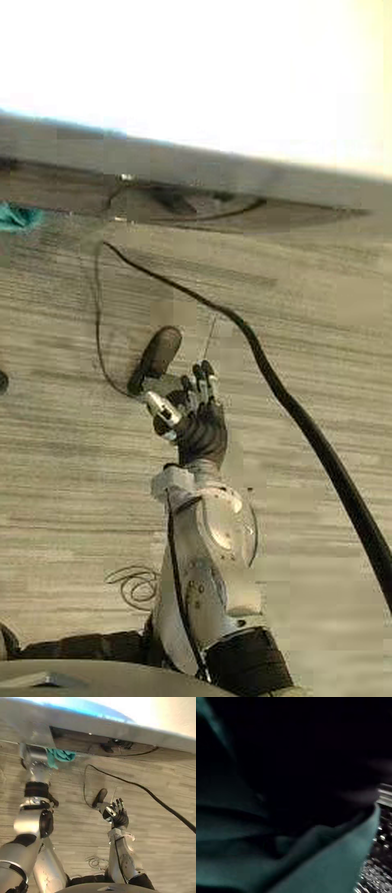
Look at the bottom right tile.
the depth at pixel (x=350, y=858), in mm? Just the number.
73
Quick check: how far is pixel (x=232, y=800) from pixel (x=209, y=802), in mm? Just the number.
11
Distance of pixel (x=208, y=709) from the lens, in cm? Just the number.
7.9
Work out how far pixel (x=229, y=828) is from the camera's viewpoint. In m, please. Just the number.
0.062
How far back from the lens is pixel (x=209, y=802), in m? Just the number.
0.064
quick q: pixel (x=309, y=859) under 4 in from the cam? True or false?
True.
